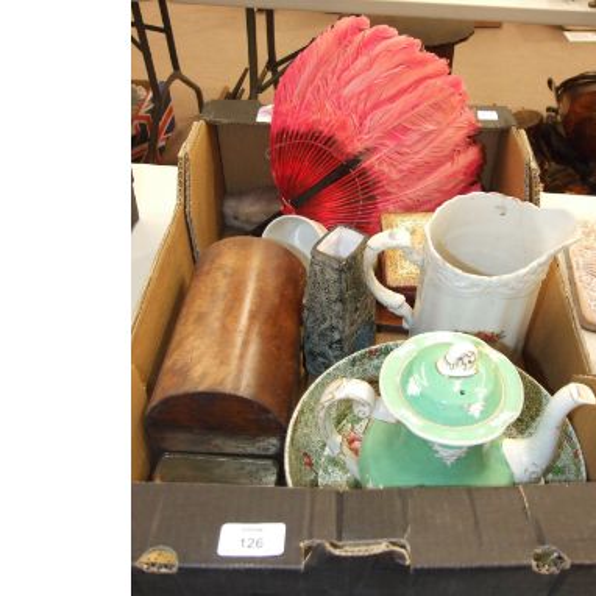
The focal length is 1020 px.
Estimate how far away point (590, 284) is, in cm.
116.0
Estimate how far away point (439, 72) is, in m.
1.17
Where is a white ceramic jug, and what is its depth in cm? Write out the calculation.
Pixel: (476, 266)
Endpoints: (378, 300), (576, 230)
Span in the image = √((576 − 378)² + (300 − 230)²) = 210 px
Physical span ≈ 20.4 cm
Distance from the camera = focal length × physical span ÷ span in the image = 1020 × 20.4 ÷ 210 = 99.1 cm
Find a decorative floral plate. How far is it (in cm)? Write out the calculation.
Pixel: (353, 426)
Endpoints: (290, 426), (574, 432)
Span in the image = √((574 − 290)² + (432 − 426)²) = 284 px
Physical span ≈ 26.7 cm
Distance from the camera = focal length × physical span ÷ span in the image = 1020 × 26.7 ÷ 284 = 95.9 cm
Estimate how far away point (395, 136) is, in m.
1.15
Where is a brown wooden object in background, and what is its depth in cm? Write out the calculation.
Pixel: (233, 353)
Endpoints: (203, 451), (264, 239)
Span in the image = √((264 − 203)² + (451 − 239)²) = 221 px
Physical span ≈ 20.5 cm
Distance from the camera = focal length × physical span ÷ span in the image = 1020 × 20.5 ÷ 221 = 94.6 cm
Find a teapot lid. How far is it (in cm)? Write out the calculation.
Pixel: (451, 389)
Endpoints: (381, 370), (521, 406)
Span in the image = √((521 − 381)² + (406 − 370)²) = 145 px
Physical span ≈ 11.3 cm
Distance from the camera = focal length × physical span ÷ span in the image = 1020 × 11.3 ÷ 145 = 79.5 cm
